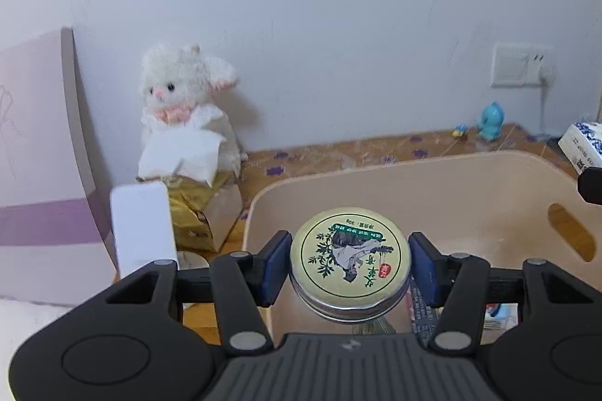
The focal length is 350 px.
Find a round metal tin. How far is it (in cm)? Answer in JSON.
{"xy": [349, 256], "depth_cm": 13.1}
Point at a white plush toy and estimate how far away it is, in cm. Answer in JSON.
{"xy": [180, 79], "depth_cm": 43.5}
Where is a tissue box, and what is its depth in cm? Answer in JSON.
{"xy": [588, 144], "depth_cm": 15.5}
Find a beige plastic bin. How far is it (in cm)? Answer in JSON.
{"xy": [484, 204], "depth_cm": 36.9}
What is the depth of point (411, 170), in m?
0.334
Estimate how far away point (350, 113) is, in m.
0.629
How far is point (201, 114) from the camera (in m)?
0.447
